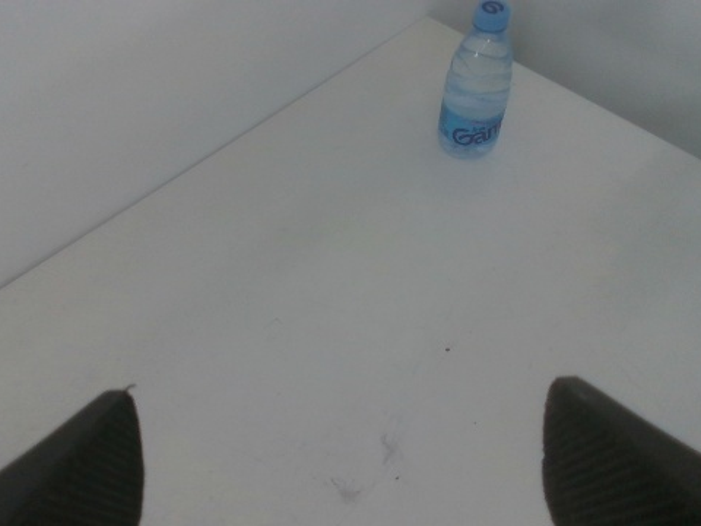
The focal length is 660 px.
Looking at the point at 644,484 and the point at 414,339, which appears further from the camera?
the point at 414,339

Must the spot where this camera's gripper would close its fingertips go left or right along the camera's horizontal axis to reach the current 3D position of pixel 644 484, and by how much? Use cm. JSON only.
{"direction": "right", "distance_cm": 3.9}

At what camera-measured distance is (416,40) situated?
2.795ft

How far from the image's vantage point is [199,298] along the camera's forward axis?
62.8cm

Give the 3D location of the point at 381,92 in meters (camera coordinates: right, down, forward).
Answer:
(0.037, -0.204, 0.794)

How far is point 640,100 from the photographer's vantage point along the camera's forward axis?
0.90 metres

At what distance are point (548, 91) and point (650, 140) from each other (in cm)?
12.6

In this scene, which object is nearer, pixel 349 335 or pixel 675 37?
pixel 349 335

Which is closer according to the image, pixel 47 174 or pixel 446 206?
pixel 47 174

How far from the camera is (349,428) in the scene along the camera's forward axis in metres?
0.54

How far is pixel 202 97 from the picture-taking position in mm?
677

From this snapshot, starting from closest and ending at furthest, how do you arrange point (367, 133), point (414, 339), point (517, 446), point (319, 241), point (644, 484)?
point (644, 484), point (517, 446), point (414, 339), point (319, 241), point (367, 133)

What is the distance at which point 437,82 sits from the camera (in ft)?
2.62

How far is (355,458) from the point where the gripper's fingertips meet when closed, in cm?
42.7

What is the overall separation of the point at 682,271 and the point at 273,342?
14.91 inches

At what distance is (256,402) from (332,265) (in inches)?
6.15

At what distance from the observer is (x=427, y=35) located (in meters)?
0.86

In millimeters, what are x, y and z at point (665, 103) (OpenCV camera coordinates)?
(401, -205, 870)

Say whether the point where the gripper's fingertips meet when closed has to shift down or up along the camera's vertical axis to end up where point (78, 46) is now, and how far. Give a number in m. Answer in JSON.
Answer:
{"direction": "up", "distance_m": 0.211}

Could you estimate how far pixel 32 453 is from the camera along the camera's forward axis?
9.2cm

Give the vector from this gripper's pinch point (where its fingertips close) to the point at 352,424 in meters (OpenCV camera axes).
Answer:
(0.003, 0.102, 0.426)

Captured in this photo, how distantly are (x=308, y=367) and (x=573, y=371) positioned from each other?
223 millimetres

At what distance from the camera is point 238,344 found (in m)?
0.60

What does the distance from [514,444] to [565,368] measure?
83mm

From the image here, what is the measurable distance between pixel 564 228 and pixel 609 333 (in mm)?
118

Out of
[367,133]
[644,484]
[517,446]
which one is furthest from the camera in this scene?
[367,133]

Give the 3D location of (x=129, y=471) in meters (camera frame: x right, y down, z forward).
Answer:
(-0.037, 0.035, 0.110)
